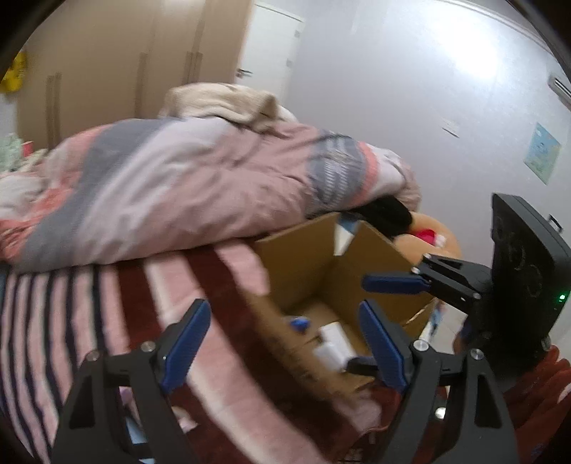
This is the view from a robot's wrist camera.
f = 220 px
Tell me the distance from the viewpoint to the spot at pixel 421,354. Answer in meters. 0.065m
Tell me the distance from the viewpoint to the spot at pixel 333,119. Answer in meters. 2.129m
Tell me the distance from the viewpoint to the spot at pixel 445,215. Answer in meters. 1.529m
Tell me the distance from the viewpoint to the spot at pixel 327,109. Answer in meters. 2.133m
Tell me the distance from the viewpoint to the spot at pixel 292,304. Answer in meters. 0.344m
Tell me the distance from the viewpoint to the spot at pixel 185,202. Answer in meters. 0.379m
